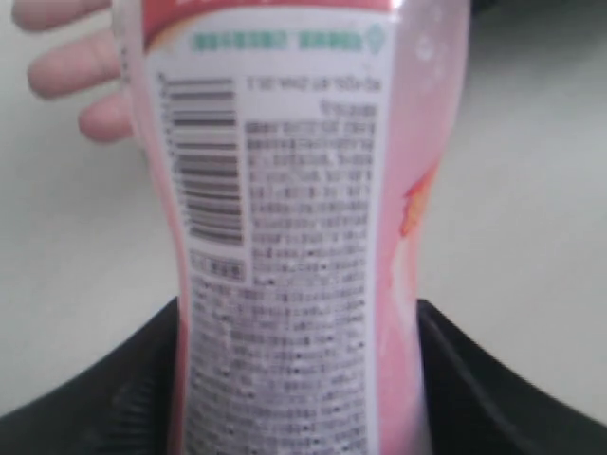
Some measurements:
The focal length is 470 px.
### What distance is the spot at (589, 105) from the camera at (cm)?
28.9

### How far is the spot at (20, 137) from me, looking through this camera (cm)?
25.8

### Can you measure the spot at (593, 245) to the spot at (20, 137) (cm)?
33.3

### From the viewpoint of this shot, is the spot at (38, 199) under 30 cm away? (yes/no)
yes

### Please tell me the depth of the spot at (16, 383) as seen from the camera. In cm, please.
24.1

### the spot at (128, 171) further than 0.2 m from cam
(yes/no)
yes

